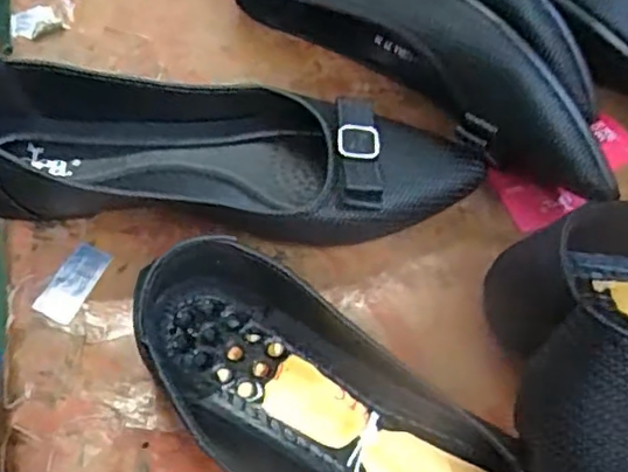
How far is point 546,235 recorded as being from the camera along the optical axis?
0.981ft

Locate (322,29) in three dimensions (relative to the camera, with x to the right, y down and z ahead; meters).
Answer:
(0.006, -0.129, 0.419)

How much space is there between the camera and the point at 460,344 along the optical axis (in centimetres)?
32.0

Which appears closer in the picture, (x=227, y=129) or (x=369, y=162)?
(x=369, y=162)

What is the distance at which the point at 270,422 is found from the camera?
11.40 inches

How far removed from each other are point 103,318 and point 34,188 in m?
0.07

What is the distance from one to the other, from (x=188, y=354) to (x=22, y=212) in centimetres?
11.4

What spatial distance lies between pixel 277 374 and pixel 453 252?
114mm

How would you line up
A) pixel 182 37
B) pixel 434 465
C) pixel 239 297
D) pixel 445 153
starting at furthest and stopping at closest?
pixel 182 37 > pixel 445 153 > pixel 239 297 > pixel 434 465

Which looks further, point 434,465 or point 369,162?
point 369,162

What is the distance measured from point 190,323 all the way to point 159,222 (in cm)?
6.5

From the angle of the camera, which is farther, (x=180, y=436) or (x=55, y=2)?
(x=55, y=2)

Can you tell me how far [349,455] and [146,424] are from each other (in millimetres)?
89

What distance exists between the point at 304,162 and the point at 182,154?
0.217 ft

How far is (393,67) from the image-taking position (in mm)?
426

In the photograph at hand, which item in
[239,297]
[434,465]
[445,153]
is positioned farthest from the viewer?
[445,153]

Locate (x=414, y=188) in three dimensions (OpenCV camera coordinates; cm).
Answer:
(5.0, -2.4, 33.5)

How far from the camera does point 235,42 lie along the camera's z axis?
42.8cm

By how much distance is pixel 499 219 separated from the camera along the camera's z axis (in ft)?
1.19

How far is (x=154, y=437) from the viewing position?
29.2 centimetres

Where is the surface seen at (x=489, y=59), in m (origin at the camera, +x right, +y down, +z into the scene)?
(0.086, -0.087, 0.327)

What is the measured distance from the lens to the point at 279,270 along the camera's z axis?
10.72 inches

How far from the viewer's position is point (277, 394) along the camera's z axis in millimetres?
298
